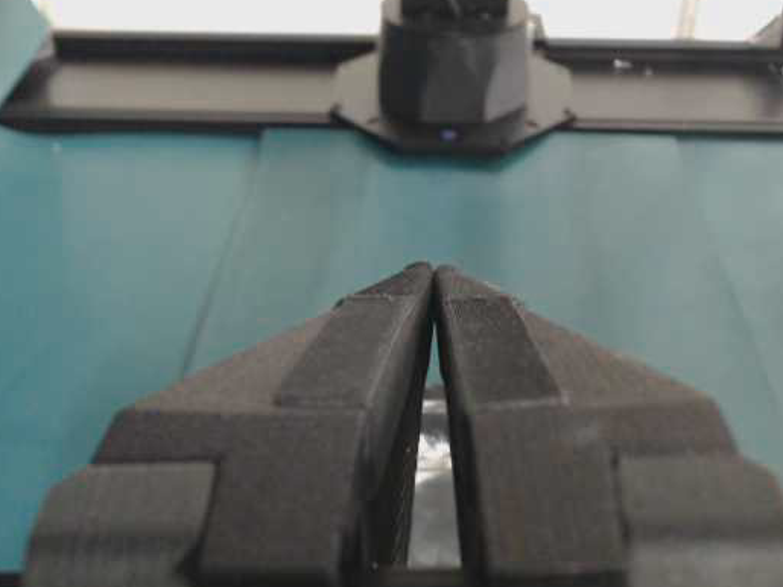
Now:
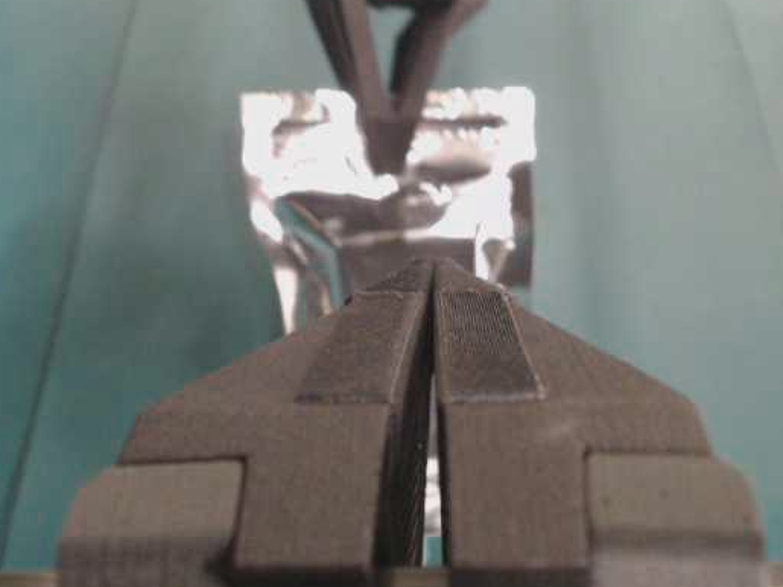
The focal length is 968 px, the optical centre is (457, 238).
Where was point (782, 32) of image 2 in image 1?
[774, 296]
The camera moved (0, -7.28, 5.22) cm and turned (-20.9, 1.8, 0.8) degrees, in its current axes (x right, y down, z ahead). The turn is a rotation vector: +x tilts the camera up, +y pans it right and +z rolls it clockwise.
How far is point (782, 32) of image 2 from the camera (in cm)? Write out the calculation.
Same point in image 1: (774, 296)
Lens distortion: small
Corrected for the turn = (774, 296) rotated by (20.9, -1.8, -0.8) degrees = (753, -70)
Parallax in y = -70 - 32 = -102 px
Pixels from centre = -70 - 238 = -308 px
Depth = (focal length * move down - pixels from centre * move ahead) / parallax = (968 * (-7.28) - (-308) * 5.22) / (-102) = (-7047.04 - (-1607.76)) / (-102) = -5439.28 / (-102) = 53.3 cm
